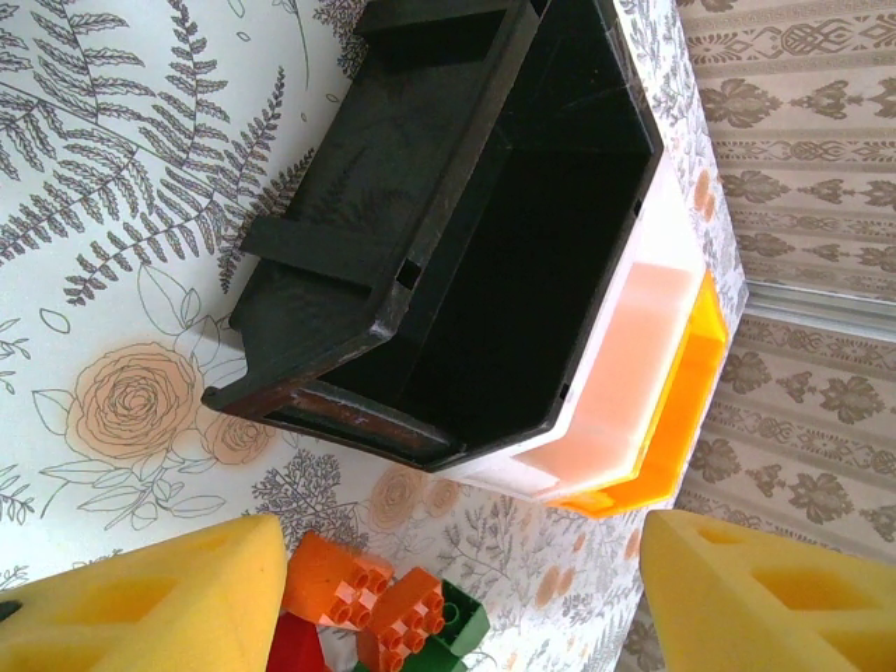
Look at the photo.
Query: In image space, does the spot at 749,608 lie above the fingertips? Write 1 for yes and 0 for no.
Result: 0
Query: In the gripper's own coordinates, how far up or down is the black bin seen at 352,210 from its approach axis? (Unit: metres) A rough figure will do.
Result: 0.03 metres up
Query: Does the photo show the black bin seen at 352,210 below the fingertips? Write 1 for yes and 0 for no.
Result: 0
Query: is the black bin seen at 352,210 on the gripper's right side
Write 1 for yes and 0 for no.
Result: 0
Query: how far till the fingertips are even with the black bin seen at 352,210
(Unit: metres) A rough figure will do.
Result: 0.10 metres
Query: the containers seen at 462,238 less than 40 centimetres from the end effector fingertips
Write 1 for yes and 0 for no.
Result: 1
